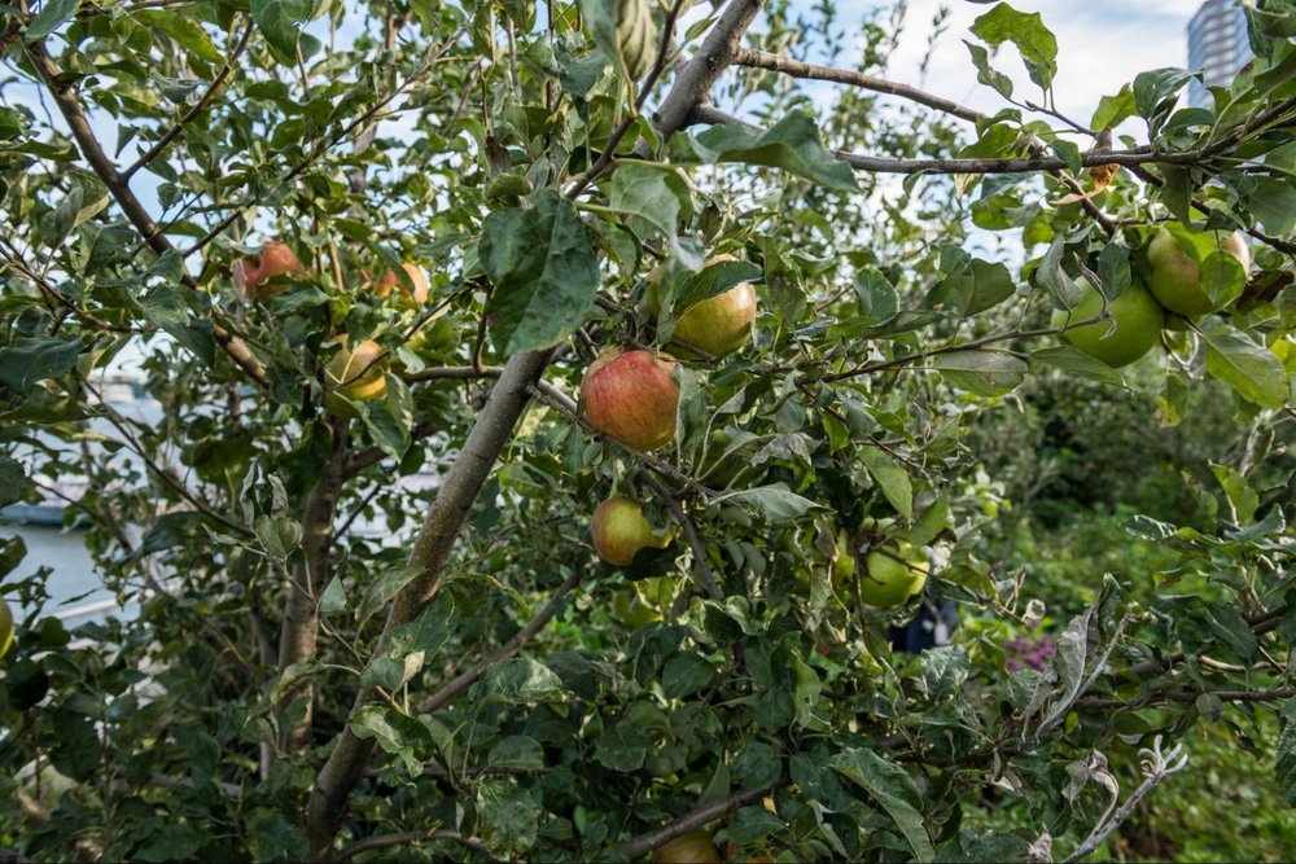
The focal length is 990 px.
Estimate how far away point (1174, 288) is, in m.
0.72
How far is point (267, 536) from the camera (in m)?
0.67
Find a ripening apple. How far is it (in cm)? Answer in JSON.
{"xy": [1119, 328], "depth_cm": 73.5}
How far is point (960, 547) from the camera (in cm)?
95.2
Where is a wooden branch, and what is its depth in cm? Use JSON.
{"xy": [126, 194], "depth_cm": 78.6}
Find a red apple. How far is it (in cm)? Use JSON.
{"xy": [633, 398], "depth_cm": 67.2}
